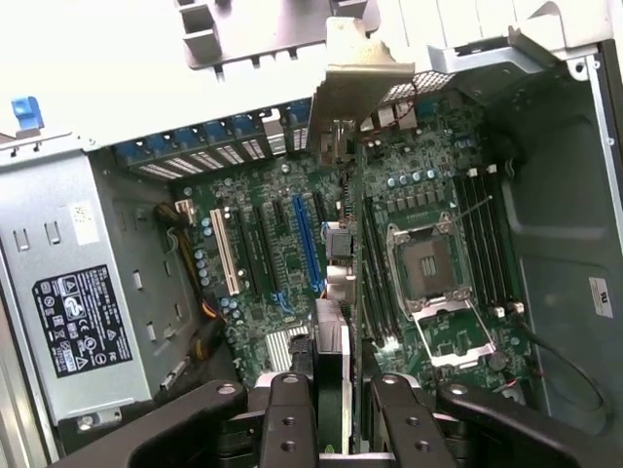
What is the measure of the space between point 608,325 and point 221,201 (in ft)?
1.14

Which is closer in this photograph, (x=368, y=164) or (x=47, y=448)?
(x=47, y=448)

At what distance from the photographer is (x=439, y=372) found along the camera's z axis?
39.1cm

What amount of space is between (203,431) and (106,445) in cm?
2.2

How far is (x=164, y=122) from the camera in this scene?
9.28 inches

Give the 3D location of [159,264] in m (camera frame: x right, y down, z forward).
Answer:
(-0.125, 0.021, 0.317)

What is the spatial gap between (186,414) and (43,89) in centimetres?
44.0

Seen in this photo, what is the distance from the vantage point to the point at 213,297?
0.39 meters

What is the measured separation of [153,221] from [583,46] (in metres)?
0.34

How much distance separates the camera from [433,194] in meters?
0.39

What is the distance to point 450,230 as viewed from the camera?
1.285ft

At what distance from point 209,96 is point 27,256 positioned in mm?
154

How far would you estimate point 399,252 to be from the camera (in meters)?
0.39

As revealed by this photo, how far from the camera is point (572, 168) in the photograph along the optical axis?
29.2 centimetres

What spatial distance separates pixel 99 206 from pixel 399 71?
0.696 feet

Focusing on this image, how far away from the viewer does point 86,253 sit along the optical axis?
24.2 centimetres

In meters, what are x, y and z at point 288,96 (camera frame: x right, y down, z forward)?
(-0.014, -0.088, 0.237)

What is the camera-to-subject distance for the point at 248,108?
23.6 centimetres

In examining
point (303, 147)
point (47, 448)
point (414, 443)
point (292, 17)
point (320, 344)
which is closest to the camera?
point (414, 443)

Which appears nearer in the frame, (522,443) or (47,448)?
(522,443)

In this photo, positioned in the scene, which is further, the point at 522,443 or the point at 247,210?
the point at 247,210

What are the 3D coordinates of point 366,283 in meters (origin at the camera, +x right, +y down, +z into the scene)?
(0.057, 0.045, 0.392)

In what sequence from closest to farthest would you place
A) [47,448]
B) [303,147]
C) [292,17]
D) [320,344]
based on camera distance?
1. [320,344]
2. [47,448]
3. [303,147]
4. [292,17]
